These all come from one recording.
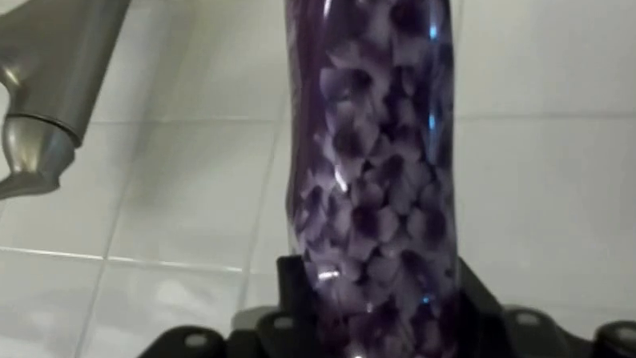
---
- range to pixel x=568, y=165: 33.2 centimeters
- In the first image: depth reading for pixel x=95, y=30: 39.2 centimeters
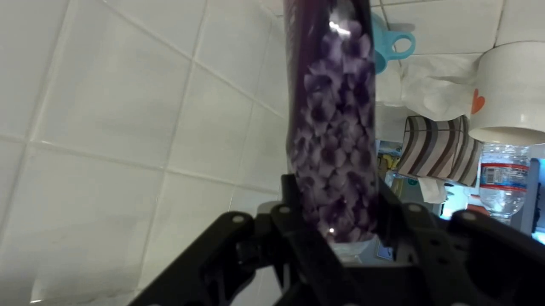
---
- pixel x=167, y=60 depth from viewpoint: 28.4 centimeters
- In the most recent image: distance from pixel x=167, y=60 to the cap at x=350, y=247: 23.2 centimeters
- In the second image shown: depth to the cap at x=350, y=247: 14.2 centimeters
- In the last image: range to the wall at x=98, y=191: 24.6 centimeters
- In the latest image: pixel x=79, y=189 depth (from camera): 23.4 centimeters
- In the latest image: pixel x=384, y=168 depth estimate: 204.2 centimeters
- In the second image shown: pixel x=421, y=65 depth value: 42.2 centimeters
